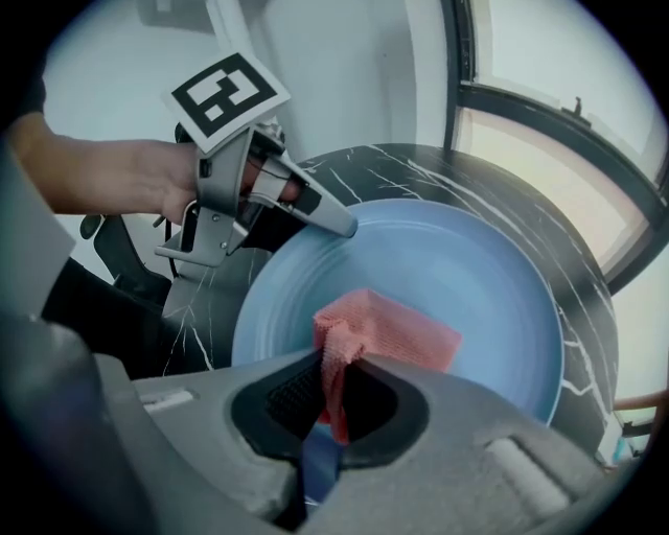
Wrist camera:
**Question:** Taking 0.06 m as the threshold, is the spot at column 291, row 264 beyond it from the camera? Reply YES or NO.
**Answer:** YES.

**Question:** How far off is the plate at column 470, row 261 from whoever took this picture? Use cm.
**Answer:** 12.2 cm or so.

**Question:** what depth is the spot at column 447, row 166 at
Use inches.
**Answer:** Its depth is about 10.4 in.

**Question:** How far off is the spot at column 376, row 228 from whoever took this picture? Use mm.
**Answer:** 161 mm.

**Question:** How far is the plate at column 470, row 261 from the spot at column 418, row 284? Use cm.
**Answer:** About 5.8 cm, straight-line.

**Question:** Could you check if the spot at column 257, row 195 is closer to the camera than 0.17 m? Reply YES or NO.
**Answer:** YES.

